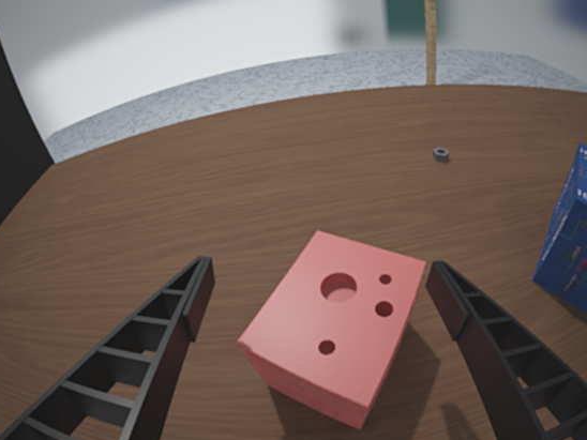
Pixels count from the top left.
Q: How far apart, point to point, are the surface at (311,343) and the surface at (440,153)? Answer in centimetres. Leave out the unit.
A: 28
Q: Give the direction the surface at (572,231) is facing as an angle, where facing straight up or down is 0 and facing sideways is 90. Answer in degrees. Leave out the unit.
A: 90
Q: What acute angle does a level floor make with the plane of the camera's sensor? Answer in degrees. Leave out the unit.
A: 49
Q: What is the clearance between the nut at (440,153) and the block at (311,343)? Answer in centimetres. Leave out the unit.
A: 20
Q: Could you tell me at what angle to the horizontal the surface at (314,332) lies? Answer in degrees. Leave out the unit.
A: 0
